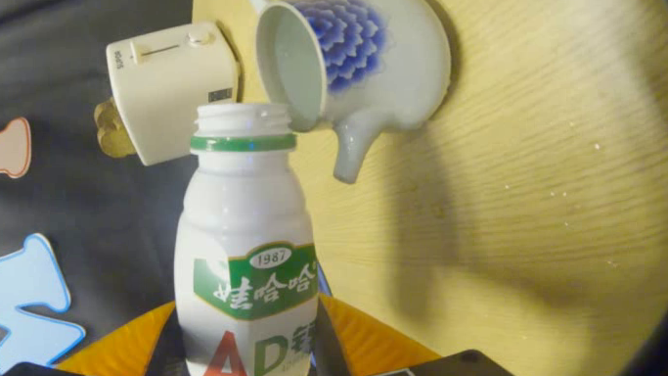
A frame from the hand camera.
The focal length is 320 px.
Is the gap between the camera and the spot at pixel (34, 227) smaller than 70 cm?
Yes
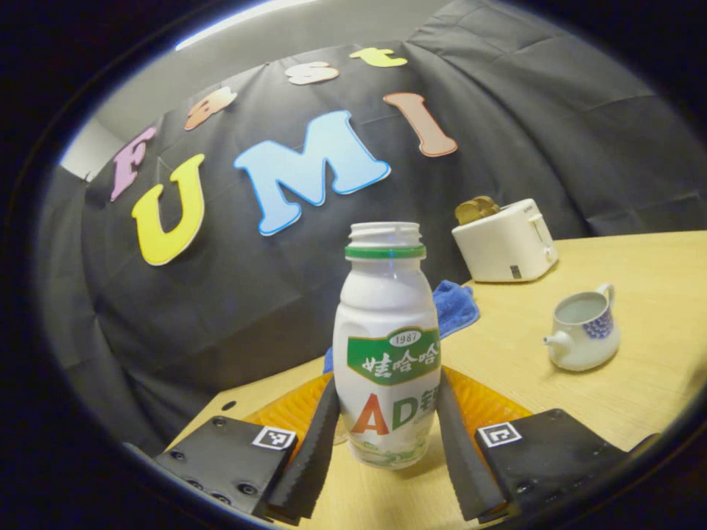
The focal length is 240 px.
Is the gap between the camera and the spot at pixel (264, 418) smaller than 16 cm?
Yes
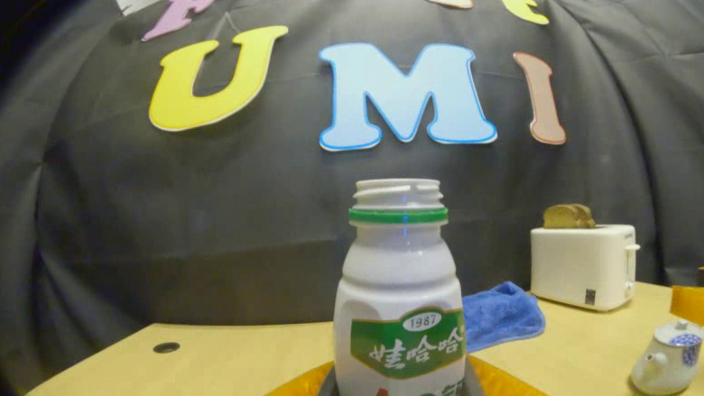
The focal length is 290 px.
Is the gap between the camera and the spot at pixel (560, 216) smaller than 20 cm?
No
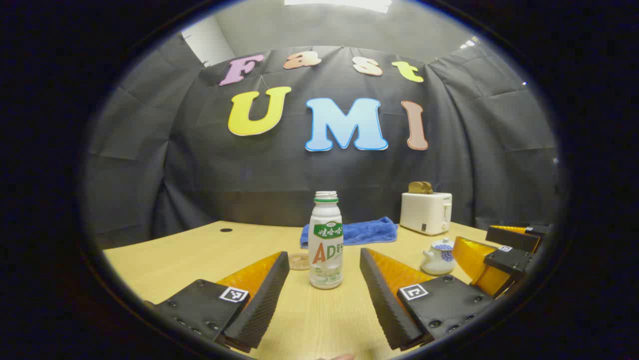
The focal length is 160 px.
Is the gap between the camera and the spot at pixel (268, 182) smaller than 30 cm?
No
